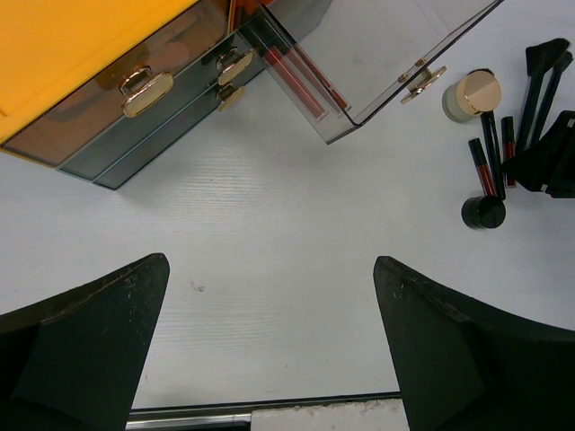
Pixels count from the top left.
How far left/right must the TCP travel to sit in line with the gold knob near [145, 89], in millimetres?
left 82 mm
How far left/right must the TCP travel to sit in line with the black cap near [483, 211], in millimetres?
right 274 mm
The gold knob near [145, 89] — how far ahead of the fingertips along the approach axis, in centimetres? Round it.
around 12 cm
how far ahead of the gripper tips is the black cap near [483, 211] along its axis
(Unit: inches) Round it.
around 9 in
